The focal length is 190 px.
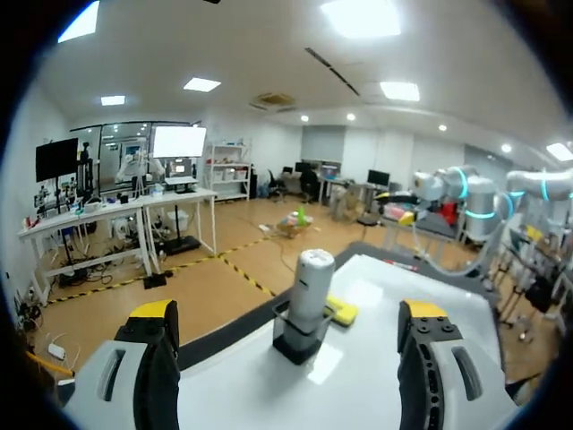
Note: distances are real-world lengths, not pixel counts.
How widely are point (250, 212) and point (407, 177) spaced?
3.89 meters

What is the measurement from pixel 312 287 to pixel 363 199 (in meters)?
4.70

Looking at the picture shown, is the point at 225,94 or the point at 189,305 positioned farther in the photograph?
the point at 225,94

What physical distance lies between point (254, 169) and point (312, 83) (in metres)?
2.99

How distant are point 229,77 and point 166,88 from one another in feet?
4.67

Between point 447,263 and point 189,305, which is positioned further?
point 447,263

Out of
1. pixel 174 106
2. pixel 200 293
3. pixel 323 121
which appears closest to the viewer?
pixel 200 293

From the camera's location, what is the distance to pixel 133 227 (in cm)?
218.1

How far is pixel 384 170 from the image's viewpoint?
4368 mm

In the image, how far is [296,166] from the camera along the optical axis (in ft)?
18.96

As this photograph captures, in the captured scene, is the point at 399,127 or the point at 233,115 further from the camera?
the point at 233,115

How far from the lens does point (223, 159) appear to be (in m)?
4.49

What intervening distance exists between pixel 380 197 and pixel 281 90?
11.999 feet

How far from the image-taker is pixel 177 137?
5.496 feet

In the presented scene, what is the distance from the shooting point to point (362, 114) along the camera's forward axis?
3660mm

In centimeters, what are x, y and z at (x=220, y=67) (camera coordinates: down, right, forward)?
(-241.5, -110.1, 209.0)

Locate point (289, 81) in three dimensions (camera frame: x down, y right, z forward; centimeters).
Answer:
(-246.6, -2.3, 266.7)

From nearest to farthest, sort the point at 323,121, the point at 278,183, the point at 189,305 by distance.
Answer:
the point at 189,305
the point at 323,121
the point at 278,183

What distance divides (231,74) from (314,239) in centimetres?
311.7

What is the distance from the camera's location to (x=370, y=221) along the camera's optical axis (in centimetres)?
249.9

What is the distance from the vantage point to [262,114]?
4.72 metres

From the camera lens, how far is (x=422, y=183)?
42.0 cm

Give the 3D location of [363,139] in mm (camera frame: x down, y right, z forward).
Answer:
(-2229, 1976, 4532)
